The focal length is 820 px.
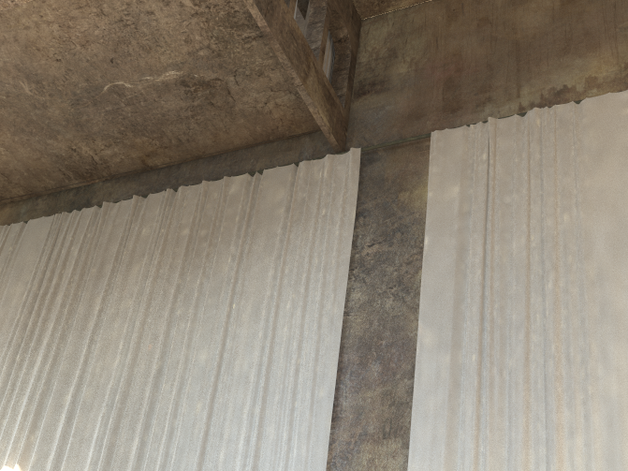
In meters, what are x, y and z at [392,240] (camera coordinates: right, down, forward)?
(0.97, 0.06, 10.19)

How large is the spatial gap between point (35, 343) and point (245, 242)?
11.0ft

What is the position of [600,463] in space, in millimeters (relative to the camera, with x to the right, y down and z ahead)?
(2635, 2093, 7283)

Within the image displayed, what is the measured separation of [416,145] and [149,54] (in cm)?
372

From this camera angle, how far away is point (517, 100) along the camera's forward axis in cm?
1068

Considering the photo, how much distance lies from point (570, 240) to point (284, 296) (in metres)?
3.48

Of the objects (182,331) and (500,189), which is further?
(182,331)

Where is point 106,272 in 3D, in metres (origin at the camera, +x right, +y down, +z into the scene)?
(-2.96, 0.53, 11.92)

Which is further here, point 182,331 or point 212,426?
point 182,331

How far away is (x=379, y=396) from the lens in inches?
351

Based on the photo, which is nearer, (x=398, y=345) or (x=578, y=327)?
(x=578, y=327)

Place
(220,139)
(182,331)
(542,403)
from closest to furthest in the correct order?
(542,403) < (182,331) < (220,139)

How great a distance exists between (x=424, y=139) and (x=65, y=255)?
18.3 feet

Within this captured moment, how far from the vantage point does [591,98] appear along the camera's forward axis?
391 inches

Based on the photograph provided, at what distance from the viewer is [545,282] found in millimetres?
8710

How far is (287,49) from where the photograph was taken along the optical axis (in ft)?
33.8

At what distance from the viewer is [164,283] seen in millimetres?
11215

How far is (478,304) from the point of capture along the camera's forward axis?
8821mm

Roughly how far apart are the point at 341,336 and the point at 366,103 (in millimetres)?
3821

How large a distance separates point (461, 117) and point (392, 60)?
1.80 m

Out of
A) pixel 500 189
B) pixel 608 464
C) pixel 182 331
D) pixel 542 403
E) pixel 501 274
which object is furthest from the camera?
pixel 182 331

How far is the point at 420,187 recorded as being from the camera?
34.5 feet

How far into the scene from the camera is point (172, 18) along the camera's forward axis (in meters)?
10.7
